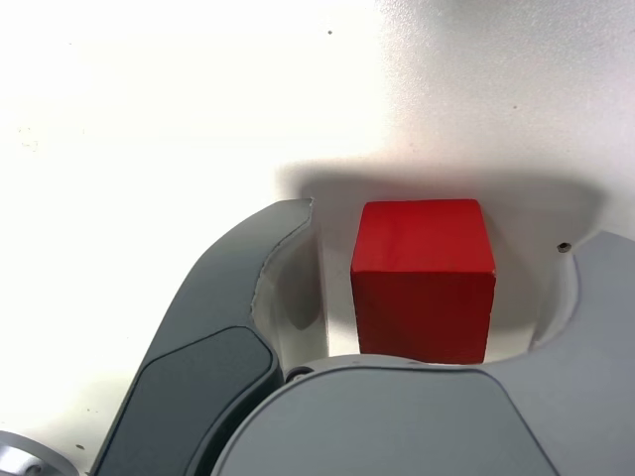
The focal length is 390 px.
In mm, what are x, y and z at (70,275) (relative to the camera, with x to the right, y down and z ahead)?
(-131, 20, 206)

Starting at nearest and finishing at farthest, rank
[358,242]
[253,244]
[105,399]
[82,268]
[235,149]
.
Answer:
1. [253,244]
2. [358,242]
3. [235,149]
4. [82,268]
5. [105,399]

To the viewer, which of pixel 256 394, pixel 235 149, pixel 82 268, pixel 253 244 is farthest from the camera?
pixel 82 268

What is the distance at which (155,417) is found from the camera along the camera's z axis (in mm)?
62

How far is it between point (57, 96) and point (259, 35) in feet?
0.28

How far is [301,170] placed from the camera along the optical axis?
14.0cm

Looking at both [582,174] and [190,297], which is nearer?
[190,297]

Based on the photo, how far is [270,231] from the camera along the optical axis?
0.334 ft

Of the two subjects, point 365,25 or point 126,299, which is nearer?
point 365,25

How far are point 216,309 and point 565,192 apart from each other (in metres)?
0.12

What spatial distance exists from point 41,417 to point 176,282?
0.867ft

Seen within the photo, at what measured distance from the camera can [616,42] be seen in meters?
0.10

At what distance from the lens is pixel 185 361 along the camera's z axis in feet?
0.23

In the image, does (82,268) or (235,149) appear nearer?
(235,149)

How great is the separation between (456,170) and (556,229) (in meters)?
0.04

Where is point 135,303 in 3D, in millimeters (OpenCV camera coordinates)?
(-97, 35, 209)

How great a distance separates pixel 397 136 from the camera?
0.13 meters

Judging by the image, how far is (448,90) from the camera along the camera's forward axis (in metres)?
0.11

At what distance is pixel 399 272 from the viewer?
0.11 metres

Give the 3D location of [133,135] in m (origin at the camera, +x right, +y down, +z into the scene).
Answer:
(-0.069, -0.039, 0.146)

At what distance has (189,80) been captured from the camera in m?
0.13

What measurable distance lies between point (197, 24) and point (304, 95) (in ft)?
0.13

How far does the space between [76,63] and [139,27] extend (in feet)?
0.10
